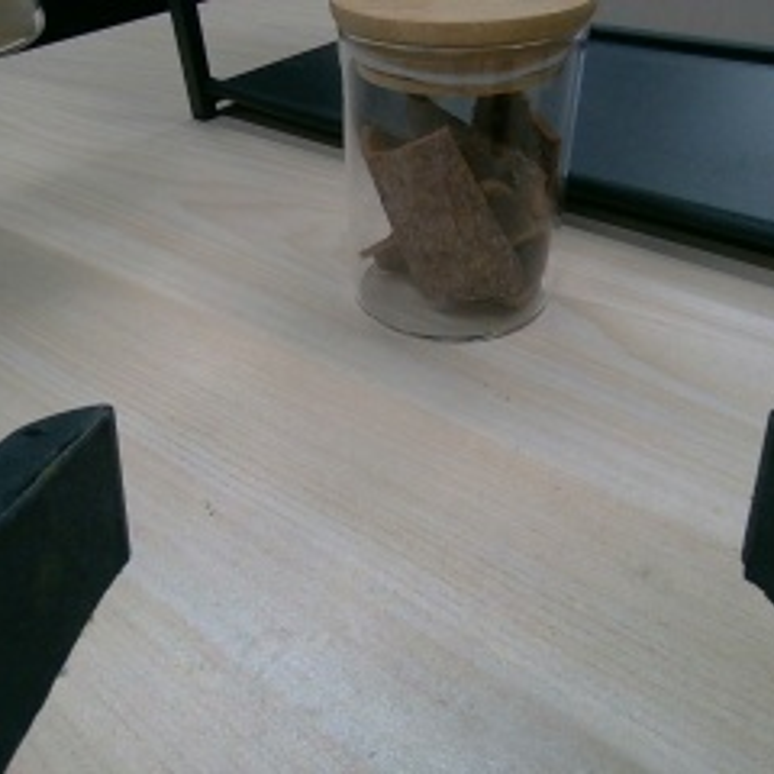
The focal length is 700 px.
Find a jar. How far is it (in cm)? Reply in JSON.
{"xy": [459, 66], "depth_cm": 16.2}
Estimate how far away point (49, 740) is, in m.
0.125
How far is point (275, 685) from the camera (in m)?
0.131
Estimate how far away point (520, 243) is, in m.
0.196
